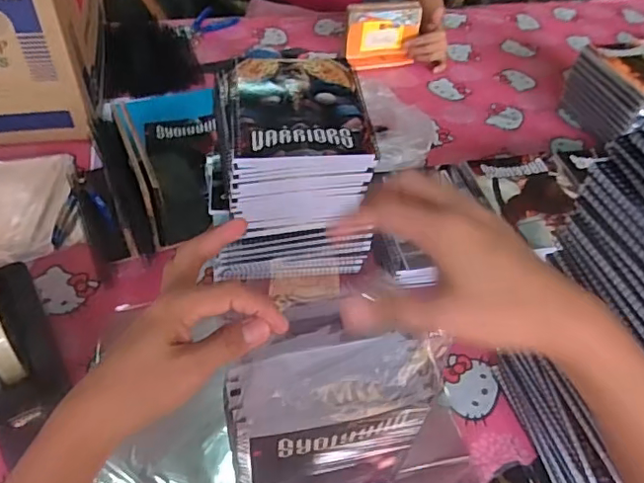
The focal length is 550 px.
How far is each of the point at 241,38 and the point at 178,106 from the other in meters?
0.34

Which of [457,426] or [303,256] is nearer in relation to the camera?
[457,426]

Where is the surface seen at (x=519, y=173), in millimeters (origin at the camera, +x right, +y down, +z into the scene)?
(317, -110, 880)

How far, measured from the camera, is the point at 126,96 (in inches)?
41.69

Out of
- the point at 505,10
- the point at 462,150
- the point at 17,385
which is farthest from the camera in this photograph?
the point at 505,10

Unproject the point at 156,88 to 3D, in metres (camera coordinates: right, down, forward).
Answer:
(-0.324, -0.300, 1.084)

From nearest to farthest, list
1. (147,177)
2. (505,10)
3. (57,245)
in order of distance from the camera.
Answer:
(147,177), (57,245), (505,10)

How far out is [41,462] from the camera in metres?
0.32

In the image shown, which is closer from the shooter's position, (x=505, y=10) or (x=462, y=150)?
(x=462, y=150)

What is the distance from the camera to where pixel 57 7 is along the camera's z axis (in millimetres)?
793

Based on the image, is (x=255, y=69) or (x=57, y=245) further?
(x=57, y=245)

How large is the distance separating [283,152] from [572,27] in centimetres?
116.8

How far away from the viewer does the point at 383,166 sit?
0.85 meters

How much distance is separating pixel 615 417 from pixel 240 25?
3.949 ft

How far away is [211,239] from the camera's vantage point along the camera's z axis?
399 mm

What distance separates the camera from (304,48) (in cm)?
123.4

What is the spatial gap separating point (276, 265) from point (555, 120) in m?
0.69

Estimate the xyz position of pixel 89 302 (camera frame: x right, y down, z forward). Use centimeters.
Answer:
(-29.9, 7.9, 71.7)

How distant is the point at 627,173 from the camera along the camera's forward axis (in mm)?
422

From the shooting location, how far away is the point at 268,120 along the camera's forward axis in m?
0.61

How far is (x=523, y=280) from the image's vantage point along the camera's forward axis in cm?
28.5

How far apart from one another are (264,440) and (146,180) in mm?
405

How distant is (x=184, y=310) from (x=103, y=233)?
0.49 metres
